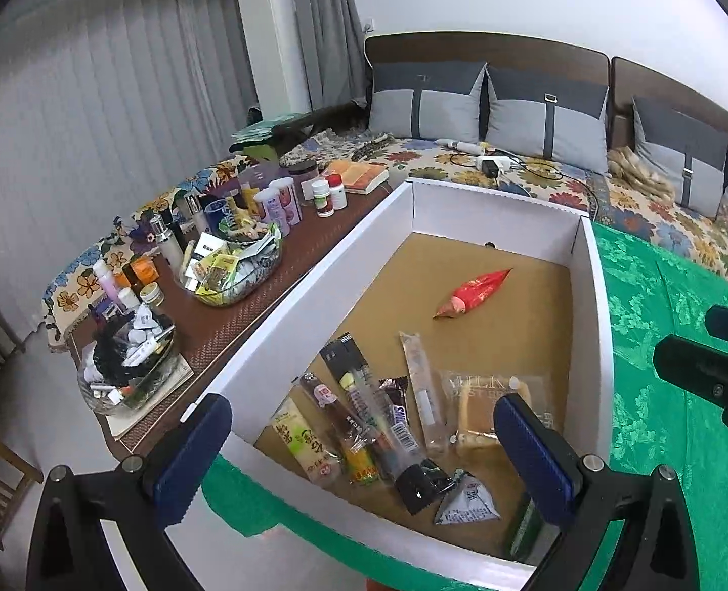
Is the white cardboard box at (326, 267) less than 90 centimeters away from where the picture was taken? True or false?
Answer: true
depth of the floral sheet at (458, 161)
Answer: It's roughly 1.071 meters from the lens.
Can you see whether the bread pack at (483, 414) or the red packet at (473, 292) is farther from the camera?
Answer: The red packet is deeper.
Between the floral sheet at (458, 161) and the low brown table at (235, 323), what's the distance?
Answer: approx 0.968 meters
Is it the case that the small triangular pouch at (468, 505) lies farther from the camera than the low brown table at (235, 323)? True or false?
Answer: false
